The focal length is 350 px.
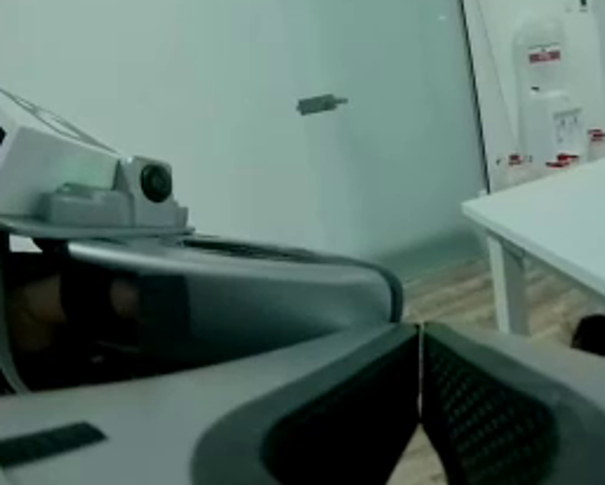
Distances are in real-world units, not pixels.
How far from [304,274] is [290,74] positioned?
1.506 m

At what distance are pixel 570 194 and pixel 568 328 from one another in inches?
33.35

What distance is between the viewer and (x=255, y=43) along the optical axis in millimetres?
1395

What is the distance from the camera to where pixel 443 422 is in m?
0.099

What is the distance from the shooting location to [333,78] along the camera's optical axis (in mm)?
1435

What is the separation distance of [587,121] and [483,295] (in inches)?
46.57

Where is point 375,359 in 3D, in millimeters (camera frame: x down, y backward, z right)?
(30, -90, 17)

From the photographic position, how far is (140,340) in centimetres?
11.4

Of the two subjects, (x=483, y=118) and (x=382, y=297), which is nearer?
(x=382, y=297)

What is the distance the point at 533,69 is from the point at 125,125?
2.063m

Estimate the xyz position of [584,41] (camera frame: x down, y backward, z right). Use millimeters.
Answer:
(-1098, -1340, 1547)

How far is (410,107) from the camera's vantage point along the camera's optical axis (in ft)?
4.804

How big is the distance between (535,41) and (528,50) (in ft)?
0.229

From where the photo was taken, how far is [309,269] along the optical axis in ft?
0.370

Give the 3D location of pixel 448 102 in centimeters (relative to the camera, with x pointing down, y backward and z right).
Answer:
(-64.1, -145.2, 65.6)

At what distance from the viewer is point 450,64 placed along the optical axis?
1.394 metres

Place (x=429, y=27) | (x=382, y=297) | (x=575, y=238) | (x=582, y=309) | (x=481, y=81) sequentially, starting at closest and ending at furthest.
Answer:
(x=382, y=297)
(x=575, y=238)
(x=582, y=309)
(x=429, y=27)
(x=481, y=81)

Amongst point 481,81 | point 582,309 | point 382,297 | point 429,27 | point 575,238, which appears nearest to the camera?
point 382,297

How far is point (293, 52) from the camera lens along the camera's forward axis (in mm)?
1404

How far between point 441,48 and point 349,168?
0.715 m

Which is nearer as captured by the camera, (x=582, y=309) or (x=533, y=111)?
(x=582, y=309)

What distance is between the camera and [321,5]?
1.332m
